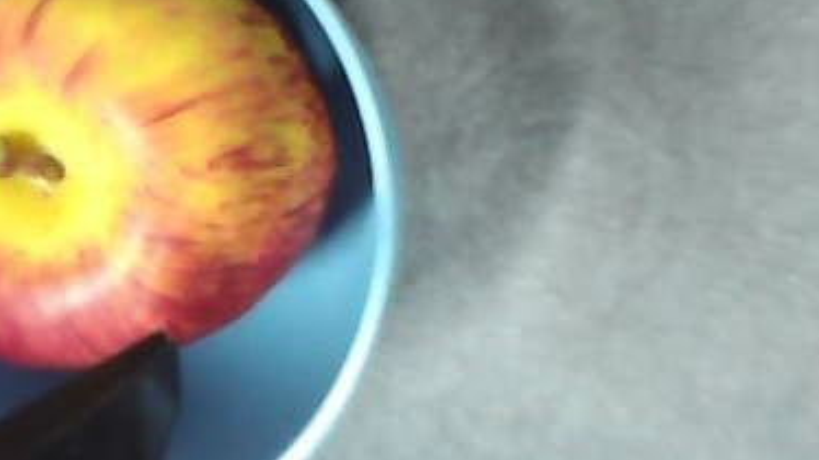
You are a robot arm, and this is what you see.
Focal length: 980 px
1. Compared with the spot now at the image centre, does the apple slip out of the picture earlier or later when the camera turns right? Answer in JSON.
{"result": "earlier"}
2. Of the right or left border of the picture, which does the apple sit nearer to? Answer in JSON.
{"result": "left"}
